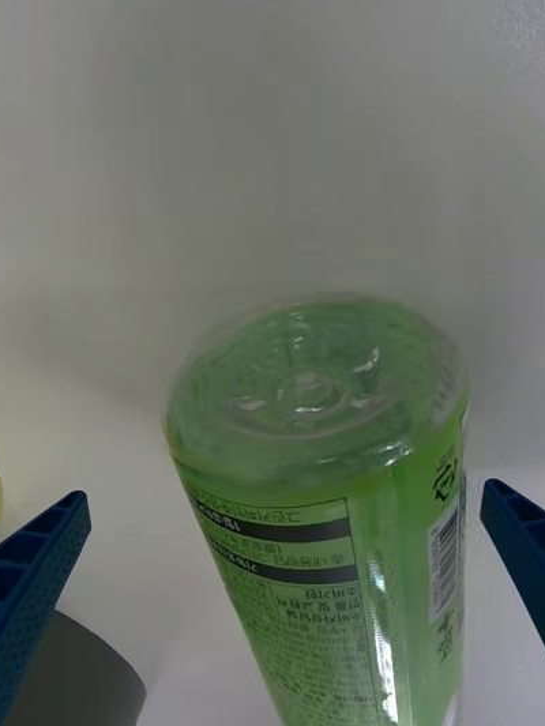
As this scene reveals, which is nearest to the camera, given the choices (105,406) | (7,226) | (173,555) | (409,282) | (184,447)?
(184,447)

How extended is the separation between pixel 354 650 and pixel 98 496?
0.501 feet

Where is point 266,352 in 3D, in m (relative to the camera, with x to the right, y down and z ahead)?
(-0.001, -0.003, 0.124)

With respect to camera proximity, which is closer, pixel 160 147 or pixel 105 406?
pixel 160 147

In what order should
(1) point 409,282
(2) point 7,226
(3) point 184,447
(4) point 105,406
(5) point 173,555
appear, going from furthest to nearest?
(5) point 173,555
(4) point 105,406
(2) point 7,226
(1) point 409,282
(3) point 184,447

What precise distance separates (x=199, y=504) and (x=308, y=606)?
0.098ft

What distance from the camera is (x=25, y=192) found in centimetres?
15.0

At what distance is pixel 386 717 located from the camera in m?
0.13

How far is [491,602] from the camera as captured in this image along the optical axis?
0.627 ft

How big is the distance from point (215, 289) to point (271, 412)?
55mm

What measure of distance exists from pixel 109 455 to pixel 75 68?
0.14m

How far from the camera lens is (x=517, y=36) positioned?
0.304ft

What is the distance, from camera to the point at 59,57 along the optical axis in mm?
123

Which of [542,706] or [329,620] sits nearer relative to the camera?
[329,620]

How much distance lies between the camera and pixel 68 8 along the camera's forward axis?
0.12 meters

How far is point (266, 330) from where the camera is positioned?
134 mm

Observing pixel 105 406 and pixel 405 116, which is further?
pixel 105 406

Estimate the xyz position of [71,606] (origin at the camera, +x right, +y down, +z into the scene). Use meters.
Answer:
(-0.120, 0.146, 0.324)

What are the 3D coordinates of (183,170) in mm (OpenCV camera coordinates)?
(-22, -47, 130)

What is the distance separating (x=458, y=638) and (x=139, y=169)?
0.15m

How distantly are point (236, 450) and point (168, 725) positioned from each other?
0.41 m

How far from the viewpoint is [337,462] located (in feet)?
0.30

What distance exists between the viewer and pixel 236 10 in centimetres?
10.5
